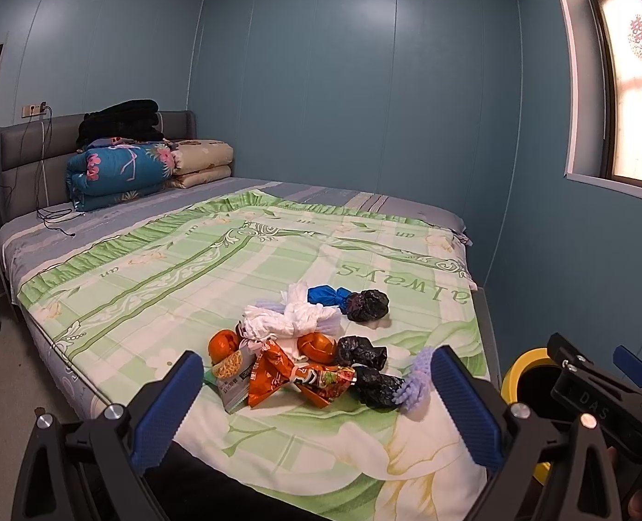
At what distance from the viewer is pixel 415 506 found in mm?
197

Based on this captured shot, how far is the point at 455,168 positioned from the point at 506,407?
5.979ft

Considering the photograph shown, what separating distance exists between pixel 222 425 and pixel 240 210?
0.99 meters

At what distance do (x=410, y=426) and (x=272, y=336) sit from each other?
0.23m

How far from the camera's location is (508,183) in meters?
1.47

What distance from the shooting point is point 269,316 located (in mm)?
415

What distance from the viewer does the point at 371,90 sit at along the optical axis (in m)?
1.62

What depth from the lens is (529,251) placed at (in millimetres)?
1028

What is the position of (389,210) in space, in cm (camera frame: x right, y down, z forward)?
(35.1, -26.1, 142.4)

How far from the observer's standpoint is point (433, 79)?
4.699 ft

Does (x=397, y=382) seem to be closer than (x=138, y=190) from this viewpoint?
Yes

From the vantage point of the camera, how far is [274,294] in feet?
1.93

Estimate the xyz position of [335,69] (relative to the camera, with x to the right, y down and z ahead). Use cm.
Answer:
(10.2, -132.4, 164.8)

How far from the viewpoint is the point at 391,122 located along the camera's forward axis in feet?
5.42

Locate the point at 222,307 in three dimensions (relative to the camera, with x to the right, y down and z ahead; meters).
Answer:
(-0.190, 0.090, 0.521)

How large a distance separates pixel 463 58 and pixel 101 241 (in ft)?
6.97

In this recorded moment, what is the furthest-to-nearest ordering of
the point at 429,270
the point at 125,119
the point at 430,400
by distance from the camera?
the point at 125,119
the point at 429,270
the point at 430,400

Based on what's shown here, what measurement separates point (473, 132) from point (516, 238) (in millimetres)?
712

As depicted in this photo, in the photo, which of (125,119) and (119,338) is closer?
(119,338)

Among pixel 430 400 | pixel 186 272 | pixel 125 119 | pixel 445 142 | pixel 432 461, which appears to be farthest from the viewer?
pixel 445 142

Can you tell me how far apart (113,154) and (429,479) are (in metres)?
1.72

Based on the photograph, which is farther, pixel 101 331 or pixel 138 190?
pixel 138 190

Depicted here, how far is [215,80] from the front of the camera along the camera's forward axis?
2.00 metres
